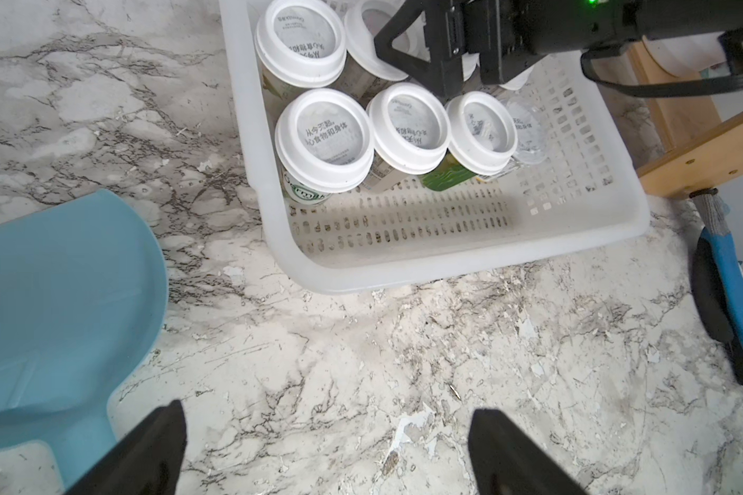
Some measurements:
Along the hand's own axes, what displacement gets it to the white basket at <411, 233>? Right: 83 mm, down: 77 mm and forward: 243 mm
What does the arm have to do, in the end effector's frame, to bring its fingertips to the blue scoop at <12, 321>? Left: 193 mm, down: 61 mm and forward: 107 mm
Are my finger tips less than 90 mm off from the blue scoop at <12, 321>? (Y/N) N
